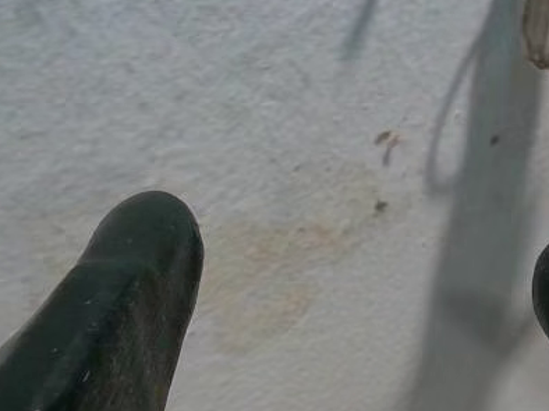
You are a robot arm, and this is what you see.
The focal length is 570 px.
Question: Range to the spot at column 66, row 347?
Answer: 63 mm.

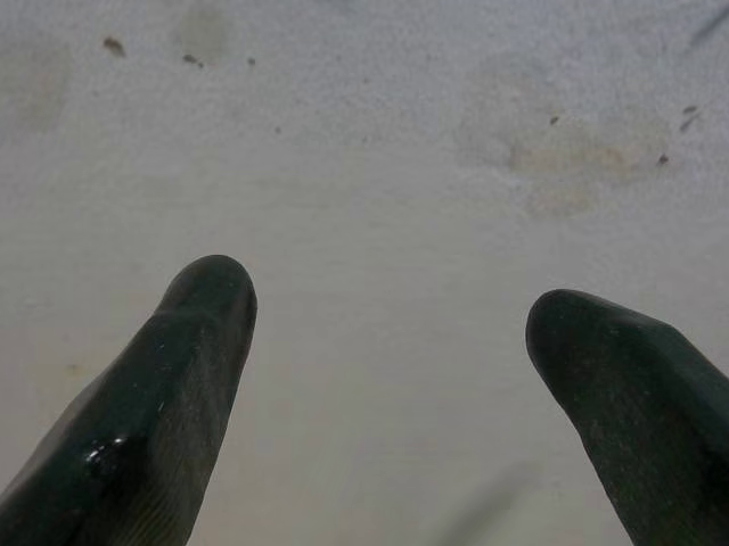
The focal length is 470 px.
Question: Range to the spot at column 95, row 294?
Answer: 273 mm.

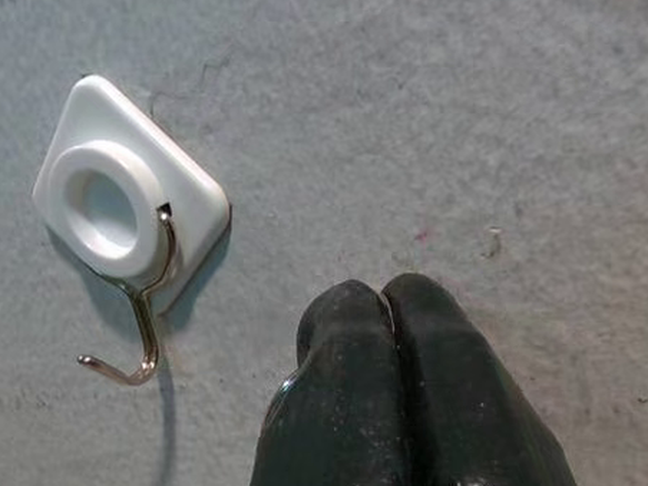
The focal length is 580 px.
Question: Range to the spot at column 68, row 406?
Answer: 172 mm.

